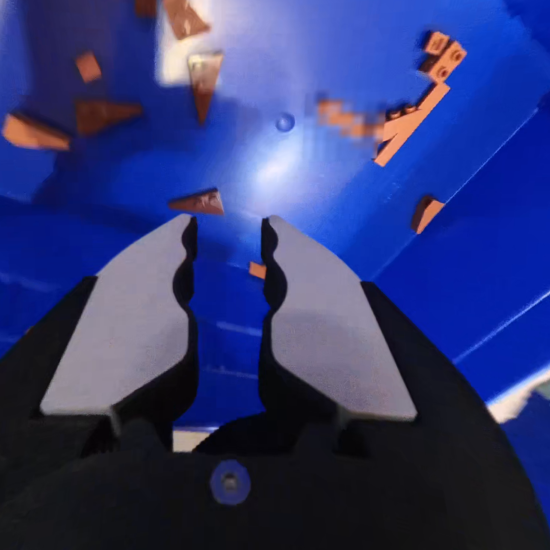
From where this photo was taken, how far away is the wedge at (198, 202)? 178 millimetres
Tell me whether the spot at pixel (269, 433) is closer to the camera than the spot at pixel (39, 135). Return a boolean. true
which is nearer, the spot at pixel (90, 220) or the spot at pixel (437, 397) the spot at pixel (437, 397)
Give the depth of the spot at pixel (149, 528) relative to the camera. 47 millimetres
